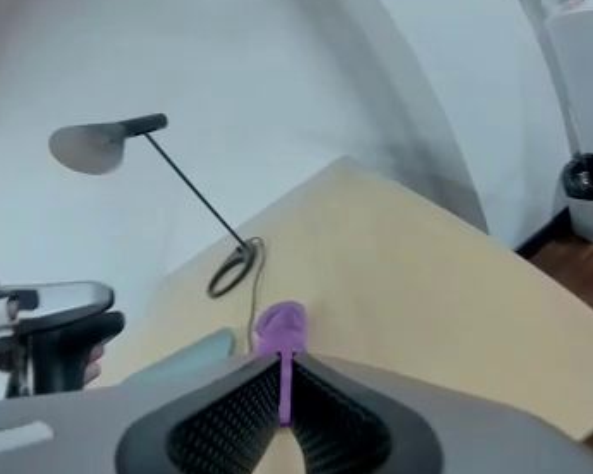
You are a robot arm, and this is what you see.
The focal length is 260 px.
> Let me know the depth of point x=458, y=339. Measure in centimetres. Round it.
around 20 centimetres
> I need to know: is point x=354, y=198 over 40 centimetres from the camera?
yes
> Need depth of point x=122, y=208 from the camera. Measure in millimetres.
around 940 millimetres
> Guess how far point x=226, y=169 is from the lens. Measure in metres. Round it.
around 0.91 metres
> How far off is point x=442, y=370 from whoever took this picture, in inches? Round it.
around 7 inches
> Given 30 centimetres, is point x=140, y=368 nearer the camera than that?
no
